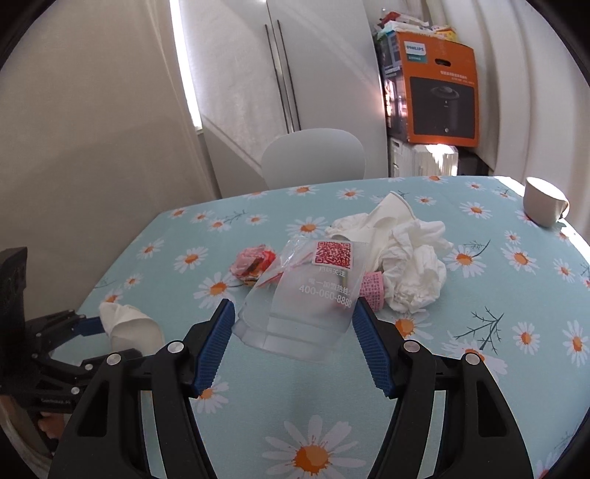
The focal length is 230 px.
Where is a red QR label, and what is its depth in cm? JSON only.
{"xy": [332, 253], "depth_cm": 11.7}
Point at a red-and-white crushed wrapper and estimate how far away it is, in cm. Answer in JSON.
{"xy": [253, 261], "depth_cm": 23.3}
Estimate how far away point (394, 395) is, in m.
0.058
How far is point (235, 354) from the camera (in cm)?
18.5
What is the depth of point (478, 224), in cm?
26.3
